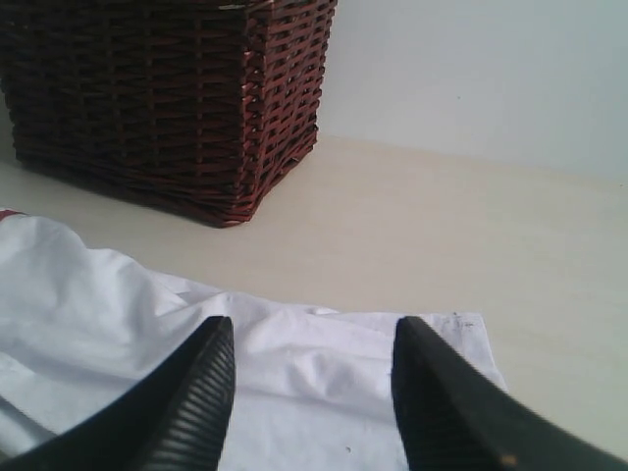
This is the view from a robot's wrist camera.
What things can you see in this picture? I can see a woven basket, a crumpled cloth, a pale flat surface and two dark gripper fingers.
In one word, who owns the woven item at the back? Unknown
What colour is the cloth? The cloth is white.
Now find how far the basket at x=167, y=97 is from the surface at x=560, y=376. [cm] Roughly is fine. 37 centimetres
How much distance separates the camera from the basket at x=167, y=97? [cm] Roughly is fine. 41 centimetres
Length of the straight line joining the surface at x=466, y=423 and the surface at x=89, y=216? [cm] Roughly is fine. 45 centimetres
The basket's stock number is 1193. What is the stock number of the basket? The basket's stock number is 1193.
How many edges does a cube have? Twelve edges
